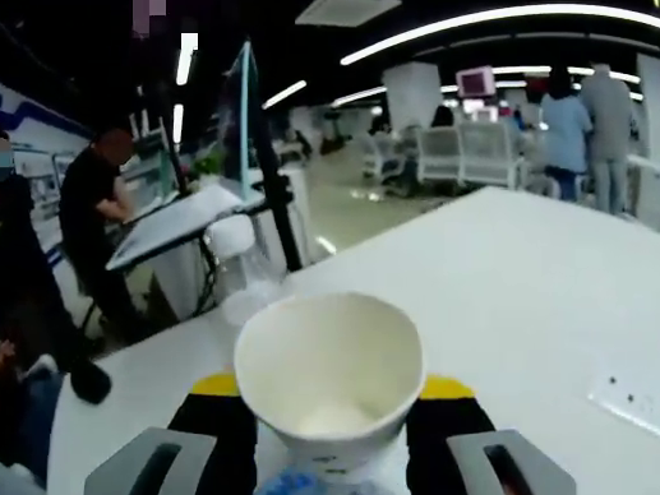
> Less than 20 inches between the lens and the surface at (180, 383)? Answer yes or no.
Yes.
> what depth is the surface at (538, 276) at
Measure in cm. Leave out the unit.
31.7
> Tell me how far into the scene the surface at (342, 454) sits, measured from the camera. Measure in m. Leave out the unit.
0.077
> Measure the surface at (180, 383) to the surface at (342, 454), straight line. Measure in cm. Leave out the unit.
27.9
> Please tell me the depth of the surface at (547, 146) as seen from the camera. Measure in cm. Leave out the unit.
160.2
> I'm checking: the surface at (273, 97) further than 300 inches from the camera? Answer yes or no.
No.
